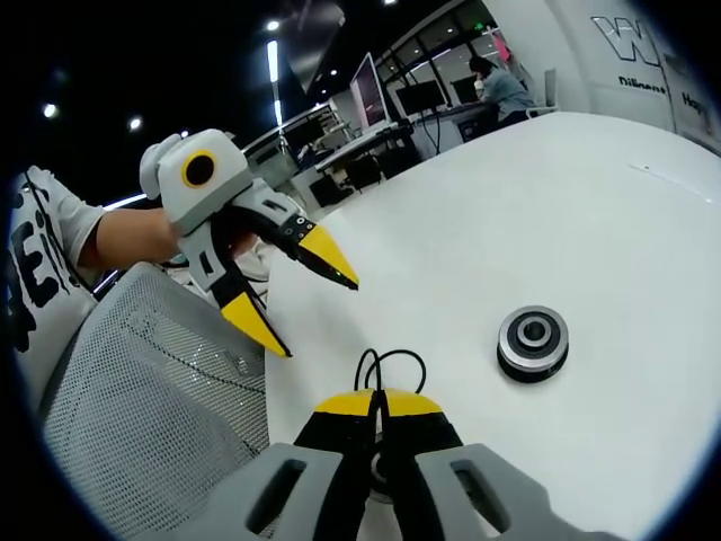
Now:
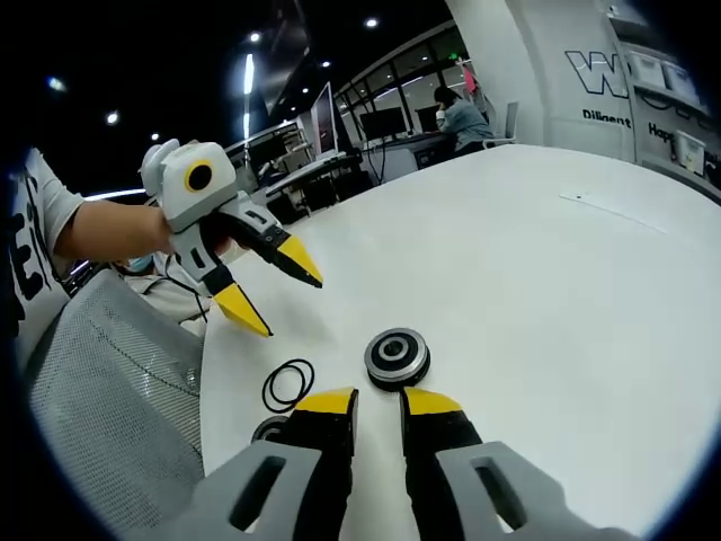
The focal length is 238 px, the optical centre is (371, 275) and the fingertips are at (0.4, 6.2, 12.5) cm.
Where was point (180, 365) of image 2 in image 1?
[231, 355]
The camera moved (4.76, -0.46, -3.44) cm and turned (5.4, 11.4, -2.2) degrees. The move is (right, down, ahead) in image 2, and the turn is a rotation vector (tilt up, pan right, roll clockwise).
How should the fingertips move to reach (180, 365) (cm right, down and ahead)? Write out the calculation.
Same point in image 1: (231, 355)
Lens distortion: too large to triangulate
Depth by eye ≈ 21.1 cm
Right of the camera ≈ -24.1 cm
Down from the camera ≈ 11.3 cm
From the fingertips = (right, down, depth) − fingertips = (-24.1, 11.3, 21.1) − (0.4, 6.2, 12.5) = (-24.5, 5.1, 8.6) cm
Between the fingers? no
